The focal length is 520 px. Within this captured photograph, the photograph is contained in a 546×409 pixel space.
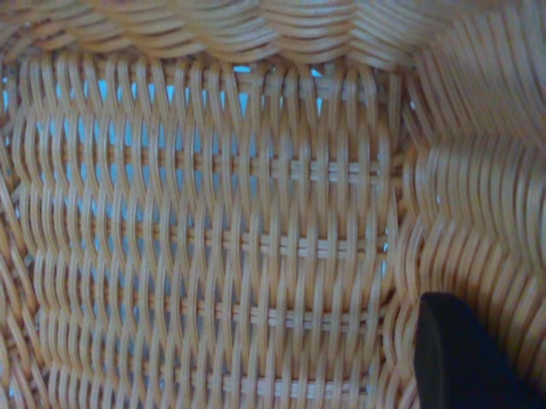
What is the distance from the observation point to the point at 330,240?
0.178 m

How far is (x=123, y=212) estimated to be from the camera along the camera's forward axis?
195mm
